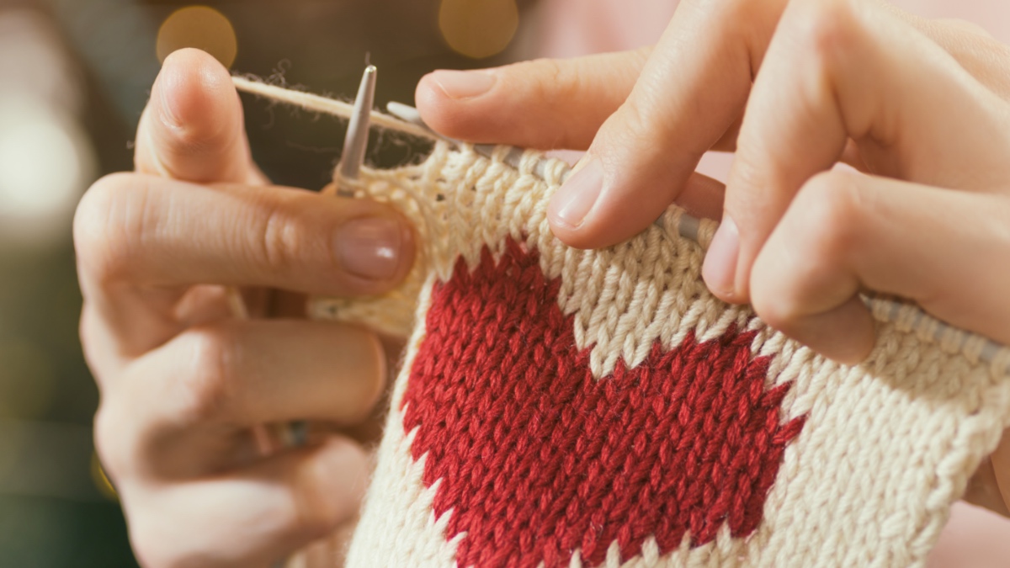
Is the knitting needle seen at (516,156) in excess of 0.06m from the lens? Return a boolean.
True

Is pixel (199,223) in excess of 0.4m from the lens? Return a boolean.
False

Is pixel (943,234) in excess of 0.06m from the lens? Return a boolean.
True

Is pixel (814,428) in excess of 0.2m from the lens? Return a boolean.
False

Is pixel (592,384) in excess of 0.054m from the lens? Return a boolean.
True

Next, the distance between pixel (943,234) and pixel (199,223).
0.118m

